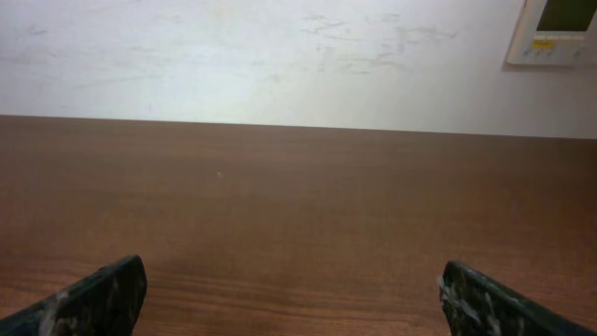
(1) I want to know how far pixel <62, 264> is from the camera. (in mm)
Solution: 308mm
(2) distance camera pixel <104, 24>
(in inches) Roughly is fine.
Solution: 22in
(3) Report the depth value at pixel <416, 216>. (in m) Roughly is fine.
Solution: 0.38m
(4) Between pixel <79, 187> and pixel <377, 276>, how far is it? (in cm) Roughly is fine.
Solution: 42cm
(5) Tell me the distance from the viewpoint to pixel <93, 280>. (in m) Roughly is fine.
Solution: 0.07m
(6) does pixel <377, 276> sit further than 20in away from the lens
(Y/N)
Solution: N
